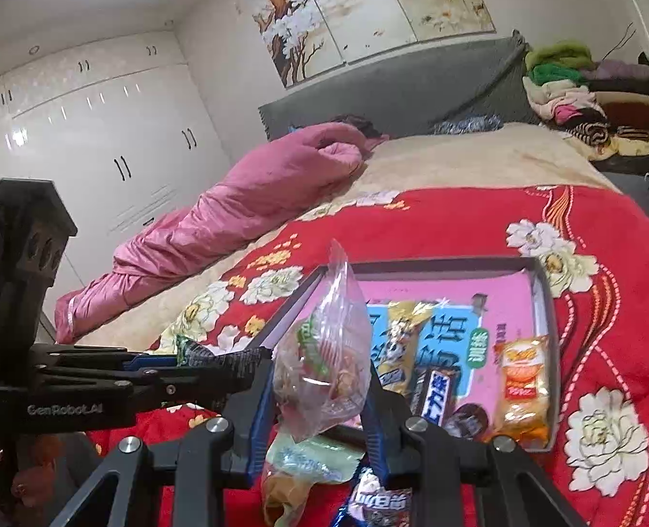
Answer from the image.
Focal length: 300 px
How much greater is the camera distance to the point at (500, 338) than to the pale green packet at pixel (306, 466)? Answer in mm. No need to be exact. About 40 millimetres.
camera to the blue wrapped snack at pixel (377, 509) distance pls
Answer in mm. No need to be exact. About 136 millimetres.
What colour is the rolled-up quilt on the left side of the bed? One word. Pink
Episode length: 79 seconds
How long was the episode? The episode was 79 seconds long.
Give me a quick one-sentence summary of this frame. A black gripper holds a clear plastic bag over a bed, with a tray of packaged snacks behind it and folded clothes stacked near the headboard.
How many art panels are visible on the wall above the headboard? Three panels
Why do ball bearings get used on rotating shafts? They cut friction by letting the shaft roll on balls instead of sliding against its support.
